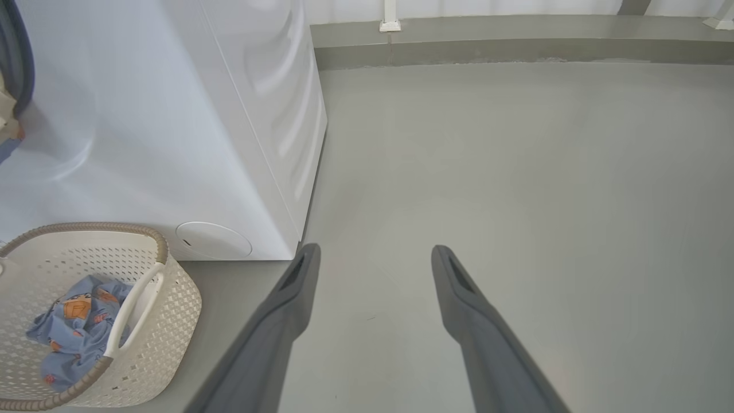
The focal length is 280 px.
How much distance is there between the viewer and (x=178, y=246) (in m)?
0.387

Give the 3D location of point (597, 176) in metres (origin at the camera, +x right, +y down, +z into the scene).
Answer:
(0.405, -0.050, 0.480)

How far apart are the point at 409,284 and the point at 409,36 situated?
0.692 m

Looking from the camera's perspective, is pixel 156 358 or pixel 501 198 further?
pixel 501 198

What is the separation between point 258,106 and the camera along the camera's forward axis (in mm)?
304

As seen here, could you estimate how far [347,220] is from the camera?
47.1 cm

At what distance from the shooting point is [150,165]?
10.76 inches

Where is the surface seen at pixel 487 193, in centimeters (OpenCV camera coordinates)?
(20.6, -2.0, 47.9)

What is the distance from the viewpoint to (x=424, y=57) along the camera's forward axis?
762mm

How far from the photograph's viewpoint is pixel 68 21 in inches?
7.04

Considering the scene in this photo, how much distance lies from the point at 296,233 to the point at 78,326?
0.934ft

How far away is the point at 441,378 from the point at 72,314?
0.453m

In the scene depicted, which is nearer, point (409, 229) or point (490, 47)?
point (409, 229)

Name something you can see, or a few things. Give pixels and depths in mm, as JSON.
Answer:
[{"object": "washing machine", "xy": [144, 144], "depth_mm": 254}, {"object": "basket", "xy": [172, 299], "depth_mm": 324}, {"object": "round service cover", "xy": [213, 240], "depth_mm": 371}]

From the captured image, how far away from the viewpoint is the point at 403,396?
30.5cm

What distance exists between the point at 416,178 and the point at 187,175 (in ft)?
1.183

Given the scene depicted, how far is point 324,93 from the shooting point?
73.7 centimetres

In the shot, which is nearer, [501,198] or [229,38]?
[229,38]
